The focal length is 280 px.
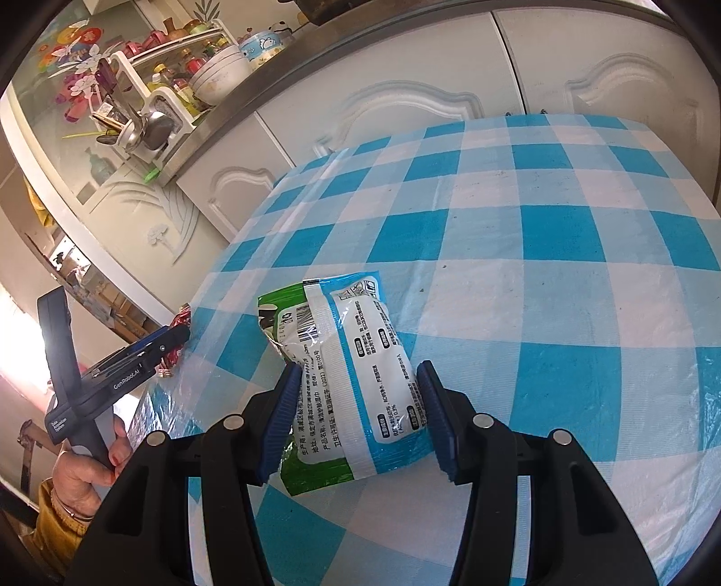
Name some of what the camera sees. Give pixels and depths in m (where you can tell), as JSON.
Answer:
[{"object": "red wrapper", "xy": [183, 316], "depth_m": 0.244}, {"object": "dish rack", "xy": [137, 79]}, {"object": "checked table", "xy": [541, 226], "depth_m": 0.155}]

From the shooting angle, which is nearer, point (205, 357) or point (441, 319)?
point (441, 319)

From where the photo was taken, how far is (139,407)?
0.805ft

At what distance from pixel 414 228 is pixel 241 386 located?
18.1cm

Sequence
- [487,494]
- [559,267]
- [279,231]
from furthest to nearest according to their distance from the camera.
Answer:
[279,231], [559,267], [487,494]

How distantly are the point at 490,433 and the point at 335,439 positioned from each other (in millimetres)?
58

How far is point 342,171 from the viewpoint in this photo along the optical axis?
0.351 m

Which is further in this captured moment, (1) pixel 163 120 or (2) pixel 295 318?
(1) pixel 163 120

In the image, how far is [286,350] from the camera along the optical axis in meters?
0.129

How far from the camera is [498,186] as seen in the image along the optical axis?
0.648 ft

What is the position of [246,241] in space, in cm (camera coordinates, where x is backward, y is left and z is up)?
(-35.5, 16.1, 7.9)

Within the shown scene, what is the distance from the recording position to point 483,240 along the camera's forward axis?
0.171m

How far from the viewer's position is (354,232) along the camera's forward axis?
243mm

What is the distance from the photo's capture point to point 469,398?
11.8 cm

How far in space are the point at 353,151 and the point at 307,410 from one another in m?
0.395

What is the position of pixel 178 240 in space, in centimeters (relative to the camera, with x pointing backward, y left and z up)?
(-70.8, 57.0, 17.9)

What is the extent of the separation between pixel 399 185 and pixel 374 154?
0.399 feet

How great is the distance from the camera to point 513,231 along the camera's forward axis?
0.164 metres
